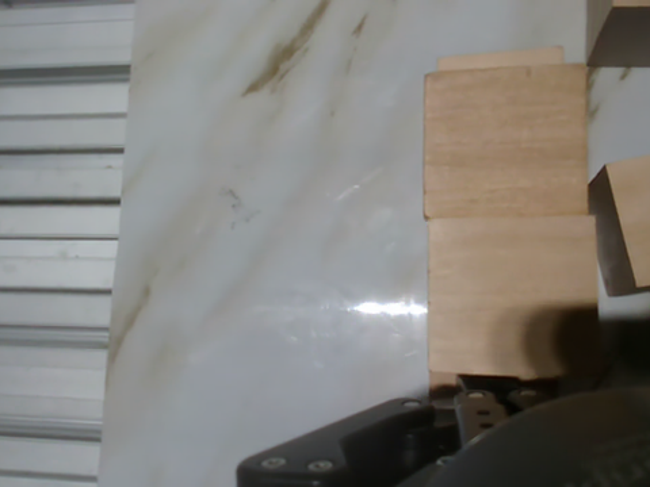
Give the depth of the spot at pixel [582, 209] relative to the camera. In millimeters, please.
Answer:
179 millimeters
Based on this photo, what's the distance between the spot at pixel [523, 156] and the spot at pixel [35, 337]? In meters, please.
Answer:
0.261 meters
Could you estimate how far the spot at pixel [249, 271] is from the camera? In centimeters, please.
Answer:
30.3 centimeters
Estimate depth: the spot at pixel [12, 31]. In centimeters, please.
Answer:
35.2 centimeters
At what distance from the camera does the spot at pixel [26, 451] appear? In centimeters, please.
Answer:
31.7 centimeters
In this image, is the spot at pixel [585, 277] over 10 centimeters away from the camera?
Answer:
yes
